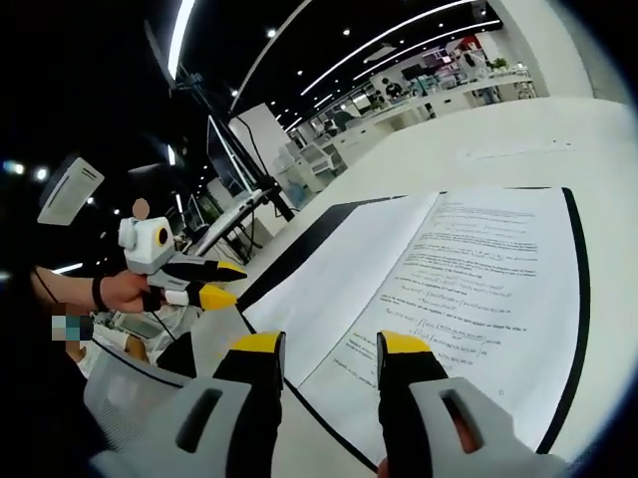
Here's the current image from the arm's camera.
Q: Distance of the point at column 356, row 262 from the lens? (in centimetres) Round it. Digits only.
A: 26
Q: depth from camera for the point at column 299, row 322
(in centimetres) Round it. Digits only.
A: 23
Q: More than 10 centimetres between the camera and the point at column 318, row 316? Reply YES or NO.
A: YES
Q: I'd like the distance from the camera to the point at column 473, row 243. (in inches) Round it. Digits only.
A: 7
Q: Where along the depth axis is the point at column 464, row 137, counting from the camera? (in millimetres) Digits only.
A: 400
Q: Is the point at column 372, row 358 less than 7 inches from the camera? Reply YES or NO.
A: YES
